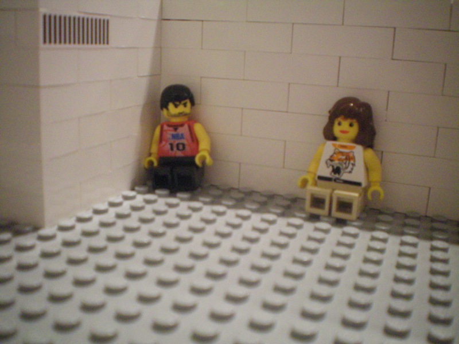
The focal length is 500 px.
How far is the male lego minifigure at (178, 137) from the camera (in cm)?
17.6
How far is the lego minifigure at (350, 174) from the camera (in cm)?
15.6
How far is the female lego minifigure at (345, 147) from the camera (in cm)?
15.6
